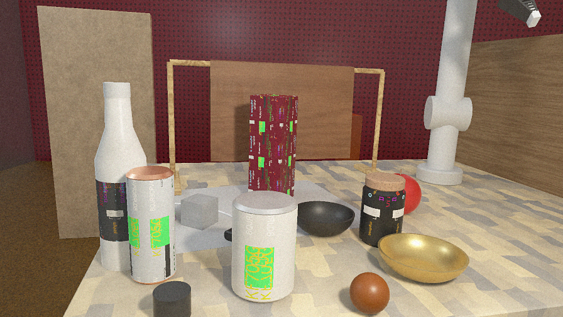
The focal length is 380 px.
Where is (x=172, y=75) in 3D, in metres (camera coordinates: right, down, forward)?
(-0.227, -0.174, 0.784)

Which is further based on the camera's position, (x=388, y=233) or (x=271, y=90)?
(x=271, y=90)

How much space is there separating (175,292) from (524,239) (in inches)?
21.92

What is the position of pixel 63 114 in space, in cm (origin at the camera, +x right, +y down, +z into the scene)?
(-124.2, -25.3, 214.6)

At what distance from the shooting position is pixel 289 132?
0.73 metres

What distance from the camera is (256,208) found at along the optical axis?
395 mm

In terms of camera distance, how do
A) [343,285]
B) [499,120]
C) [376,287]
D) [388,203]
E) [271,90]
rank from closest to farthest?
[376,287]
[343,285]
[388,203]
[271,90]
[499,120]

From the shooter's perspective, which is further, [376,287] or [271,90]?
[271,90]

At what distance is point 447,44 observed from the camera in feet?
2.86

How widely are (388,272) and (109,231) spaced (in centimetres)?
35.8

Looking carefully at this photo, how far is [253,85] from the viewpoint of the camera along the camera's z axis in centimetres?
83.2

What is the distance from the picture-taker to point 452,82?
2.877 ft

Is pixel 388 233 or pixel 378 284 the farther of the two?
pixel 388 233

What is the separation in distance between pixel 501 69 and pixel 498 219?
1.666 ft

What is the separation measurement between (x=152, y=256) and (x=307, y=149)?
527 millimetres

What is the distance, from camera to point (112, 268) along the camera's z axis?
472 mm

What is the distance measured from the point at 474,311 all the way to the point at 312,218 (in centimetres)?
28.7

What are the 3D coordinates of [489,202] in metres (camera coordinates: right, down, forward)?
(0.443, 0.093, 0.801)

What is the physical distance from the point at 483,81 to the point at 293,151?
673 millimetres

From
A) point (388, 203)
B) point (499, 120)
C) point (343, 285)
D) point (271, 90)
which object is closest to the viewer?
point (343, 285)

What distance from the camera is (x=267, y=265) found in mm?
403

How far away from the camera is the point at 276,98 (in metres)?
0.69

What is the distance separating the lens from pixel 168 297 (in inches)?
14.79
